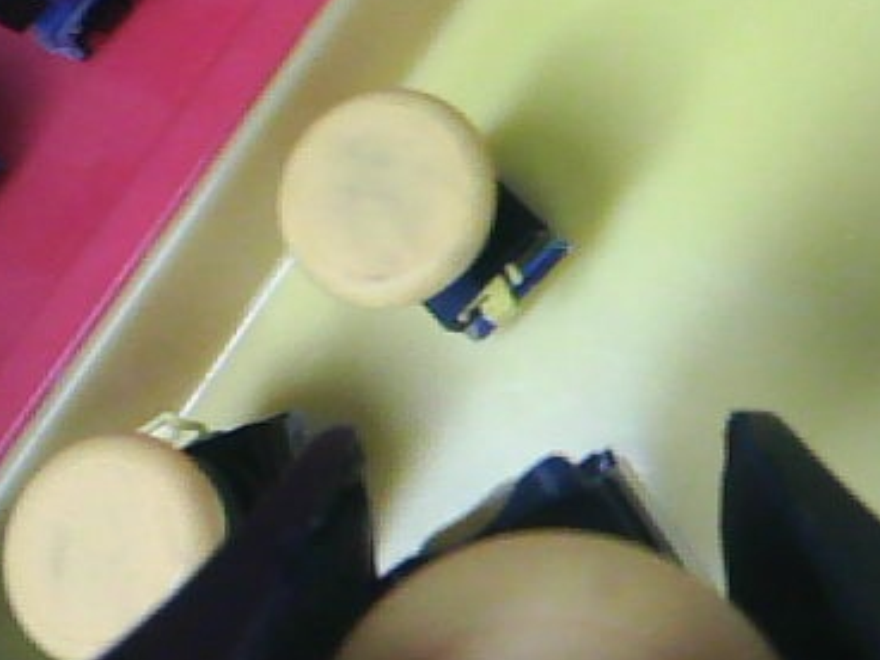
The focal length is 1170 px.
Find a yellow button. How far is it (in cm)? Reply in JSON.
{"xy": [386, 202], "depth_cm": 20.0}
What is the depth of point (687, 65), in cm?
27.1
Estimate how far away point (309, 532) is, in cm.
9.3
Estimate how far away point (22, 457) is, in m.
0.255
